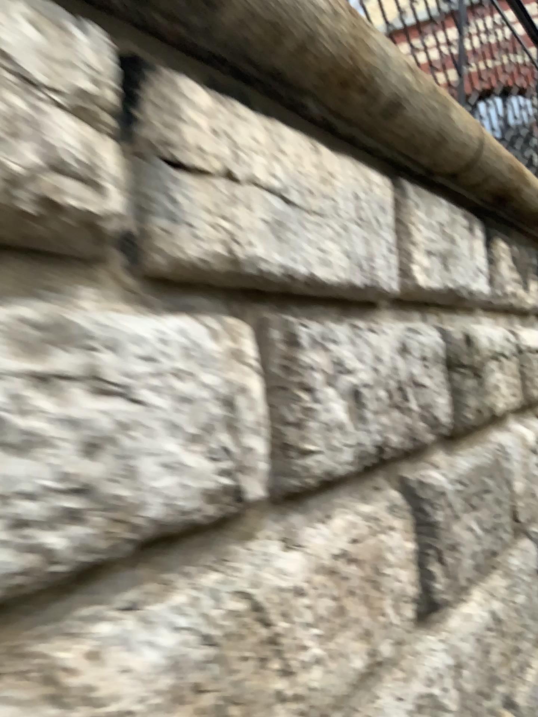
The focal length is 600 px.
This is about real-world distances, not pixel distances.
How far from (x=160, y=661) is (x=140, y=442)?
0.29 meters

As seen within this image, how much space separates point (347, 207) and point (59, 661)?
107 cm

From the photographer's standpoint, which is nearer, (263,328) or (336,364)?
(263,328)

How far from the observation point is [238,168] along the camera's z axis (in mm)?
1066

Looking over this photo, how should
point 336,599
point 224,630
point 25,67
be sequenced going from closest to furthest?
point 25,67 → point 224,630 → point 336,599

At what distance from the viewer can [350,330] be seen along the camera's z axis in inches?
56.0

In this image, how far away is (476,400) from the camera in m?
2.11

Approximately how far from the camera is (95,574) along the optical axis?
0.87m

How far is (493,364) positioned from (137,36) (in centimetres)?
168

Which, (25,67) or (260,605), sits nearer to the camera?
(25,67)

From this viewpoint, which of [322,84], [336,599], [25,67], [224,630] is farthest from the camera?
[322,84]

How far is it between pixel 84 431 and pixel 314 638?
634 millimetres

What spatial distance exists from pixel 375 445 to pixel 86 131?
97cm

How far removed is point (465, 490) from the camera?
1964mm

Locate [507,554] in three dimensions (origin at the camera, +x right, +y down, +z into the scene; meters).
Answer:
(0.82, 0.70, 2.06)

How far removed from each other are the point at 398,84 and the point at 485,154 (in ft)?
2.43

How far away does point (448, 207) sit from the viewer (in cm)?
206

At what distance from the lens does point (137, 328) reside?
88 cm

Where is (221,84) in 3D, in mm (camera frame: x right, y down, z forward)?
(-92, -529, 1196)

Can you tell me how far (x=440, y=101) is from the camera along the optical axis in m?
1.61

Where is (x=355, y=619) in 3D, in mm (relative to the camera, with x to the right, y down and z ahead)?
(182, 555, 1246)

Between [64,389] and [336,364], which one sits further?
[336,364]

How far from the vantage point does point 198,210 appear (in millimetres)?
999
